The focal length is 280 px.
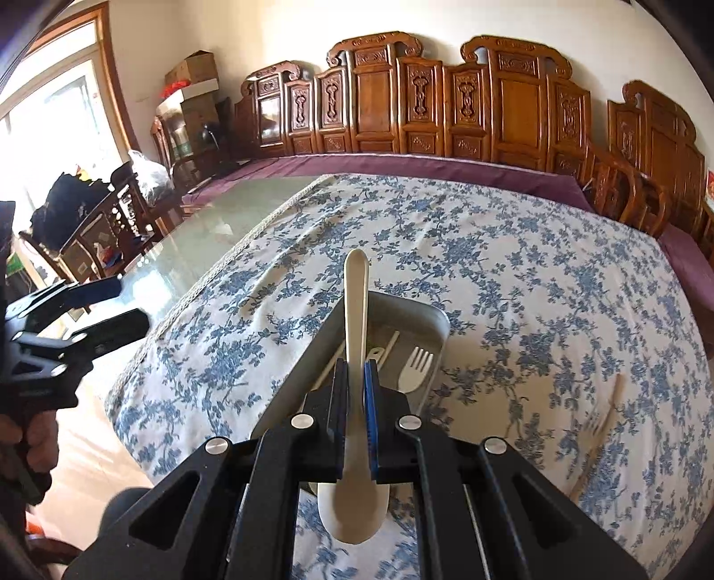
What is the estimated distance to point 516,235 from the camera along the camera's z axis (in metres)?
0.429

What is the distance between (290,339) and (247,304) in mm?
109

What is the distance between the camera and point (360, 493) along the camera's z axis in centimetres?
9.4

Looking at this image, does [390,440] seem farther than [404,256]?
No

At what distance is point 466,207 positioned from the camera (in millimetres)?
516

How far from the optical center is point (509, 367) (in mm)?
265

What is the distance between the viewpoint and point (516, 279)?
355mm

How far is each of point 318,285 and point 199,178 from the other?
1.580 meters

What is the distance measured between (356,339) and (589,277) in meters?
0.438

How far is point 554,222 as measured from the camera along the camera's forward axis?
448mm

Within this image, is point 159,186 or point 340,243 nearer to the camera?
point 340,243

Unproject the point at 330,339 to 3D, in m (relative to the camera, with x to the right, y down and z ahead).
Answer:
(-0.026, 0.041, 0.292)

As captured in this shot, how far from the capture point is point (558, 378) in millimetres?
239

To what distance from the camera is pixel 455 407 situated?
248 mm

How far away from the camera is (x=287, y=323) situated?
1.186 feet

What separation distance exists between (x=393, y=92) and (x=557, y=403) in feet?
4.546

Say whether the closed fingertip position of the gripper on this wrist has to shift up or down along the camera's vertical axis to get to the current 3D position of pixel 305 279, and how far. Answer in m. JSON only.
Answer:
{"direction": "up", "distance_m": 0.070}

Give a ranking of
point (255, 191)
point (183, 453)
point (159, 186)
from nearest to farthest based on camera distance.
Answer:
point (183, 453) < point (255, 191) < point (159, 186)

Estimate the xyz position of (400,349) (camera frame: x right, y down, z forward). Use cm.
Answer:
(5.0, 5.4, 30.3)

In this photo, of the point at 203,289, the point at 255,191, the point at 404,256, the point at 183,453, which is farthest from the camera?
the point at 255,191

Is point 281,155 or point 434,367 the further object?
point 281,155

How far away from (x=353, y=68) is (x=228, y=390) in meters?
1.507

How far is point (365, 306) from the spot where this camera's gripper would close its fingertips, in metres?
0.035

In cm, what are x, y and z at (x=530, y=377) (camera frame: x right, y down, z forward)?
(19.3, 8.4, 25.0)

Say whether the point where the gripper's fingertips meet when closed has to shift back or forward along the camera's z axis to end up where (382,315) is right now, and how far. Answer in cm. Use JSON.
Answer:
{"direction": "forward", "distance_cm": 18.5}

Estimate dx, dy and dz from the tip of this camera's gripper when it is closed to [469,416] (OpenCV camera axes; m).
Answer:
(0.112, 0.077, 0.109)

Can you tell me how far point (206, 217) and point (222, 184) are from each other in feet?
2.543
